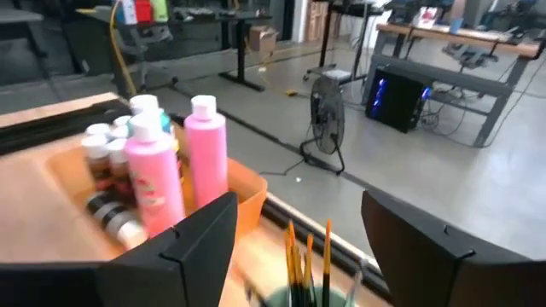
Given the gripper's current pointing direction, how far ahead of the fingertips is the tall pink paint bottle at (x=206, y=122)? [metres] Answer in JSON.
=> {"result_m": 0.227}
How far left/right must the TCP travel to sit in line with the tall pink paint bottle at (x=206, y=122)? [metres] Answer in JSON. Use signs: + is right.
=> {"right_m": -0.098}
